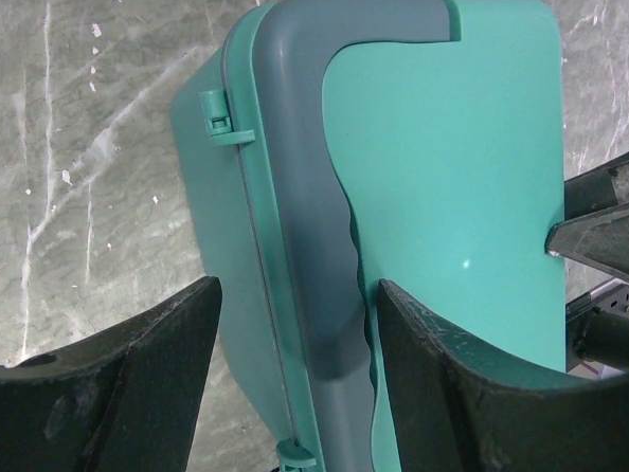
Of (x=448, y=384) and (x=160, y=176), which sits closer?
(x=448, y=384)

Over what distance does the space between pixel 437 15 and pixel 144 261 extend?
207mm

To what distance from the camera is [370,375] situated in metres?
0.152

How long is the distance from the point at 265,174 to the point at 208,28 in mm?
176

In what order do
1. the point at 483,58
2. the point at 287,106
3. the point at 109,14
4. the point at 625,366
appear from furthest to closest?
the point at 625,366, the point at 109,14, the point at 483,58, the point at 287,106

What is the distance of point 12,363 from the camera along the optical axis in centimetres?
22.7

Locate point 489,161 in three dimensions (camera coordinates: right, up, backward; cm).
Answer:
(7.2, 3.1, -16.9)

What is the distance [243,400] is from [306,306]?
198 mm

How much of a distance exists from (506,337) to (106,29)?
0.265 meters

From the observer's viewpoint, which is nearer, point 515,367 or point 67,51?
point 515,367

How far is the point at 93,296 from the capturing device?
0.798 feet

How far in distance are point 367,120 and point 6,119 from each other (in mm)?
194

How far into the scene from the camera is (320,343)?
14.1 centimetres

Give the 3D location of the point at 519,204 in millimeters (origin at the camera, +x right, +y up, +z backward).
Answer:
(91, 14, -183)

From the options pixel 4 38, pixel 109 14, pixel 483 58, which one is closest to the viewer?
pixel 483 58

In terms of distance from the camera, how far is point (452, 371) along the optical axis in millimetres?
72

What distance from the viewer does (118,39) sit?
9.17 inches

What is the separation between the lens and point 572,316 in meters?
0.495

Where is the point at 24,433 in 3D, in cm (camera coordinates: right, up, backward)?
(-3.8, -2.6, -5.3)

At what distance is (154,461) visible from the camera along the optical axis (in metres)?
0.092

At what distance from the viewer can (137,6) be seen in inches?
9.28

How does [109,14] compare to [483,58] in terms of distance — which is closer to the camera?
[483,58]

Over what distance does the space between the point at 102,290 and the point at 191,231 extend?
2.48 inches
